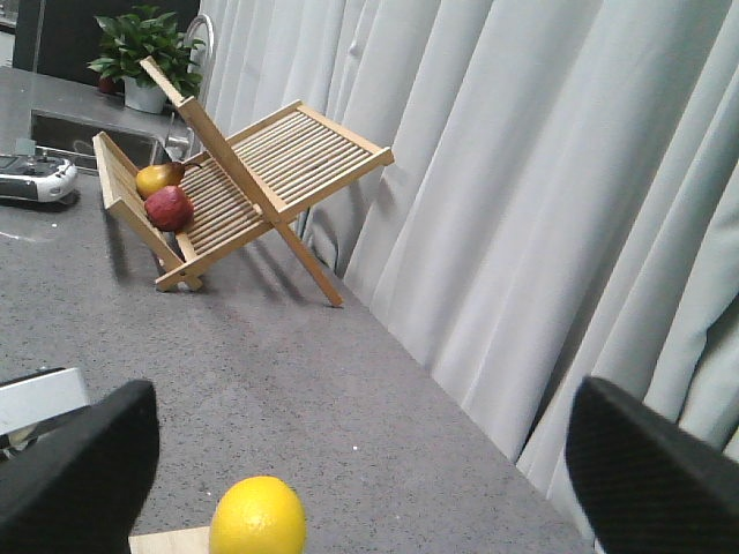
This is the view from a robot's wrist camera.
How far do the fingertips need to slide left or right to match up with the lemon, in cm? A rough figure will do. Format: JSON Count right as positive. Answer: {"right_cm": -7}
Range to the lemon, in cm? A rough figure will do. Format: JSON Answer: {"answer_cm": 37}
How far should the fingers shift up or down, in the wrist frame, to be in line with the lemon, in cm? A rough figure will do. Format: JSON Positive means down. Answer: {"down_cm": 21}
